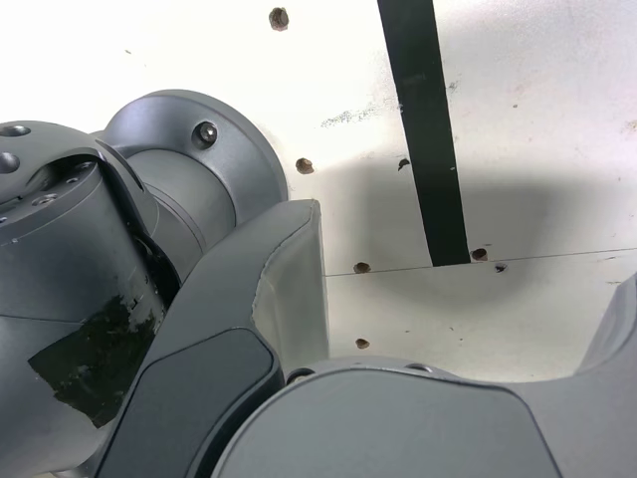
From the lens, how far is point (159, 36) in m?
0.177

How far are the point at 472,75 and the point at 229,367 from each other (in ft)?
0.491

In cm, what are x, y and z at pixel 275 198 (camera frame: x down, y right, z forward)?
(-2.1, -2.1, 20.1)

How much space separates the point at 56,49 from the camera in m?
0.192

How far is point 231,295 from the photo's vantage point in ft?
0.266

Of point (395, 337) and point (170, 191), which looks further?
point (395, 337)

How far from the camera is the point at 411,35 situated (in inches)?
6.08

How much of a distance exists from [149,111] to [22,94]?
89 mm

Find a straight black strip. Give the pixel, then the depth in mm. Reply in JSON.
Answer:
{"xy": [425, 138], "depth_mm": 177}

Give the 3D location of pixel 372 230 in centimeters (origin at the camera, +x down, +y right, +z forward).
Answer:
(-0.5, 3.1, 21.2)

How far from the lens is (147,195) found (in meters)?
0.143

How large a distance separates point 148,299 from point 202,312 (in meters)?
0.069

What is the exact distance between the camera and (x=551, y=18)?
141mm

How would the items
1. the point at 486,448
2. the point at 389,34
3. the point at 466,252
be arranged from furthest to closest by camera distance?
the point at 466,252
the point at 389,34
the point at 486,448

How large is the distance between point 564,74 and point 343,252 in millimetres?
132

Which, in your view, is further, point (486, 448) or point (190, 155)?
point (190, 155)

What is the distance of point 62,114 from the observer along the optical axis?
0.214 metres

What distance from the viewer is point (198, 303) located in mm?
81
